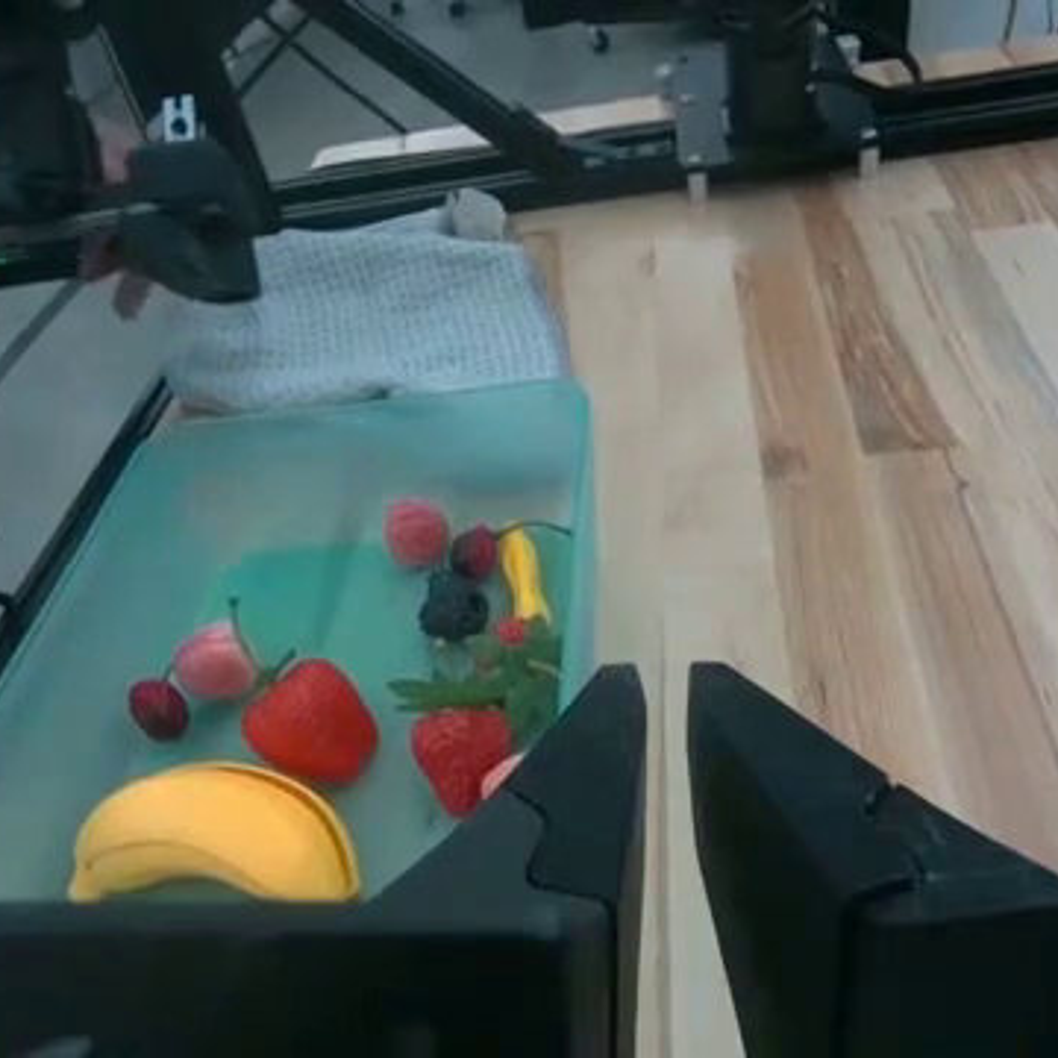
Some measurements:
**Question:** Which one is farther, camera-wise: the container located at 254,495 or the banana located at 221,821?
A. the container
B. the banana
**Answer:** A

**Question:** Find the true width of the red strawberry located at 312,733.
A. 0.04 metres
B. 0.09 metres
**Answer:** A

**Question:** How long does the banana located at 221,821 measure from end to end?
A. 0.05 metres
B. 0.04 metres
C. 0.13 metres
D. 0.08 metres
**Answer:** D

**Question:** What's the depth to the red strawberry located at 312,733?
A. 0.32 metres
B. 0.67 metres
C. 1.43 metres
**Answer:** A

